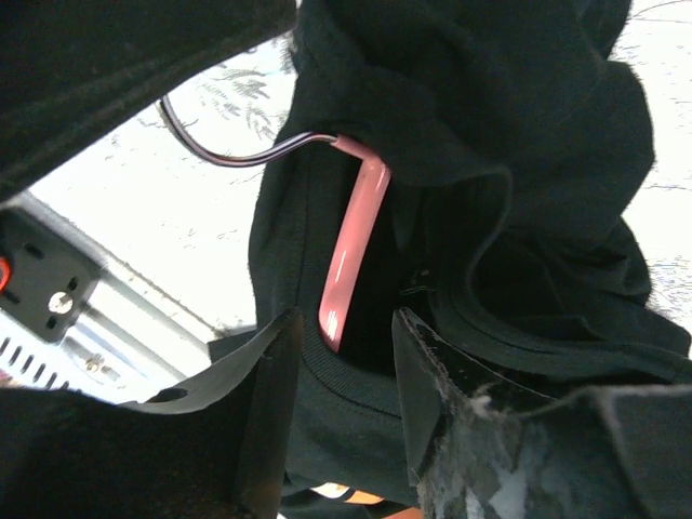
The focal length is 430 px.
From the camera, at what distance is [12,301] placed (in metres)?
0.299

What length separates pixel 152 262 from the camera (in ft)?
0.958

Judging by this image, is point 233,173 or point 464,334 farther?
point 233,173

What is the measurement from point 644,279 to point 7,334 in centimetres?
43.6

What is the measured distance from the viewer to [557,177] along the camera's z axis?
0.674 ft

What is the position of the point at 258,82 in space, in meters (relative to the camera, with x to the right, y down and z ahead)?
(-0.057, -0.114, 0.264)

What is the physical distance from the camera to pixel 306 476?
0.199 metres

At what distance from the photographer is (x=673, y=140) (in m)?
0.240

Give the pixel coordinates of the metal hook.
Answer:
[250,161]

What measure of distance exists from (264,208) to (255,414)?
113 mm

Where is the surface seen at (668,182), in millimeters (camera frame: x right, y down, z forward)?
(186, -48, 244)

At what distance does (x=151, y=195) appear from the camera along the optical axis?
285mm

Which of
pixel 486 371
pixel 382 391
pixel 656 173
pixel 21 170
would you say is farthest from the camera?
pixel 656 173

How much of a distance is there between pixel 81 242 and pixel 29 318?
0.221 feet

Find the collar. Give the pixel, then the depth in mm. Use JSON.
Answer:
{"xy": [357, 378], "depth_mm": 167}

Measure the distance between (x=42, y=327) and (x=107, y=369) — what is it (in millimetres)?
53

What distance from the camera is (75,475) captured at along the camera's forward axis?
0.033 metres

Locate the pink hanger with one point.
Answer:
(357,233)

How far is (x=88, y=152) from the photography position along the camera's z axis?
286 mm
